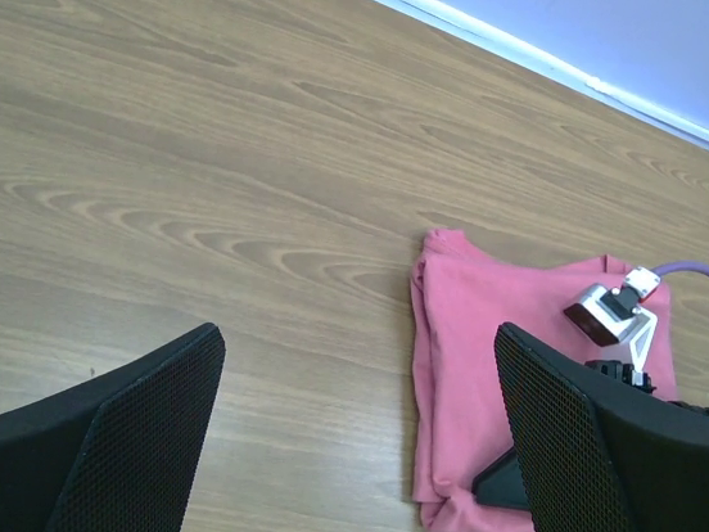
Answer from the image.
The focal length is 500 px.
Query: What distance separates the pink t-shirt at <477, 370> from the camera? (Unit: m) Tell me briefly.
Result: The distance from the camera to the pink t-shirt at <477, 370> is 0.361 m.
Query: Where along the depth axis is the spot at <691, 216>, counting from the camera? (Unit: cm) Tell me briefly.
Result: The camera is separated from the spot at <691, 216> by 55.7 cm.
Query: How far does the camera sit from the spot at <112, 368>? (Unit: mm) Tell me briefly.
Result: Looking through the camera, the spot at <112, 368> is about 315 mm away.
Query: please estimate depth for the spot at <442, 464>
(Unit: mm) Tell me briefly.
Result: The spot at <442, 464> lies at roughly 330 mm from the camera.
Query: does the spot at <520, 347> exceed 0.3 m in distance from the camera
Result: nope
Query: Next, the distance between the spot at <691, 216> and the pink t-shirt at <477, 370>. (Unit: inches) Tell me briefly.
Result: distance from the spot at <691, 216> to the pink t-shirt at <477, 370> is roughly 15.0 in
